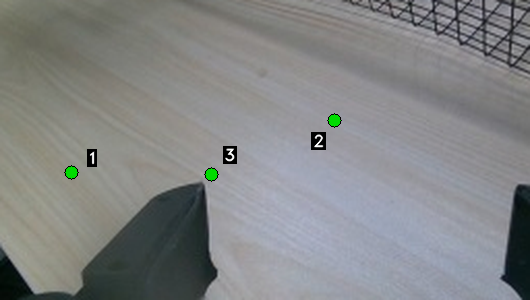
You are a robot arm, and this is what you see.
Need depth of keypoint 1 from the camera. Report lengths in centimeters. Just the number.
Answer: 25.0
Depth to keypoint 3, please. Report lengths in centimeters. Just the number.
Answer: 21.3
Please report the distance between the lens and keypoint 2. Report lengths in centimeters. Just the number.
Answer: 20.4
